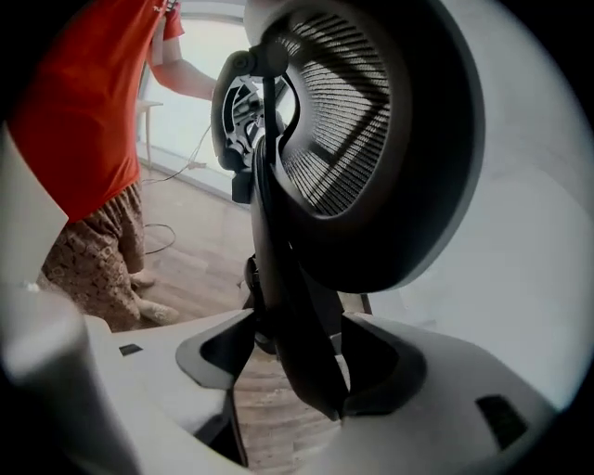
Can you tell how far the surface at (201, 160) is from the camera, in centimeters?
148.0 cm
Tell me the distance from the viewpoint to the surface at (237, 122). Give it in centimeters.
23.8 cm
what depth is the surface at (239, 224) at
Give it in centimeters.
146.5 cm
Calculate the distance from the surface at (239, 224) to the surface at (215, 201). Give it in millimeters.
423 mm
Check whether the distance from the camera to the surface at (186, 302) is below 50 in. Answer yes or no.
yes
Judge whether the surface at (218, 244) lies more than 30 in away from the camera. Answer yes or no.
yes
